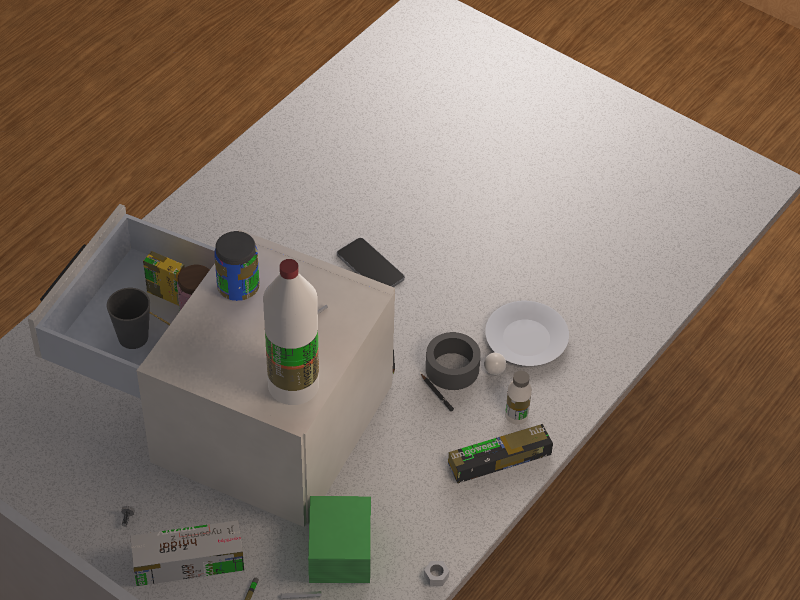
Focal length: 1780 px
Query: So how long's the box located at (187, 553) (meters)? Leave out the unit.
Result: 0.19
Query: At what distance from the camera does the roll of tape appear (meters)? Leave out the unit.
Result: 3.45
Query: Before I do anything, I need to know how wide the roll of tape is. Use meters. Leave out the unit.
Result: 0.10
Query: Is the width of the box located at (187, 553) above 0.16 metres? Reply YES or NO.
Result: NO
